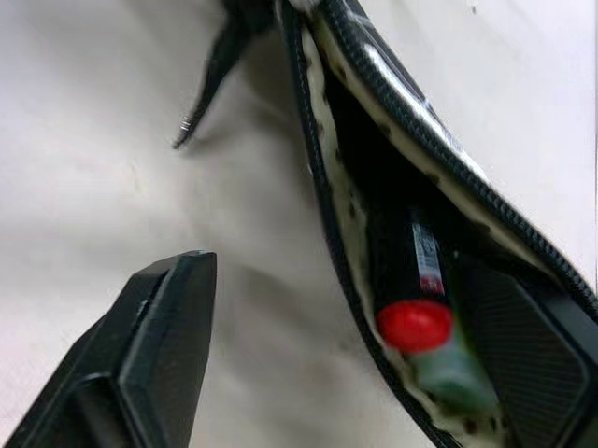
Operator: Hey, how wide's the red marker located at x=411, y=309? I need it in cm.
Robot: It measures about 1.7 centimeters.
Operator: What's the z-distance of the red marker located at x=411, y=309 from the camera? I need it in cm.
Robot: It's 8.4 centimeters away.
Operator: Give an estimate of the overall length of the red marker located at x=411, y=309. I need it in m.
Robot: Probably 0.035 meters.
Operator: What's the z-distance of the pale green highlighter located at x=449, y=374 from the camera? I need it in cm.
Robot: Maybe 8.7 centimeters.
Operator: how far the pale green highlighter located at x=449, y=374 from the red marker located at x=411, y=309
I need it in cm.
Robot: 2.0 centimeters
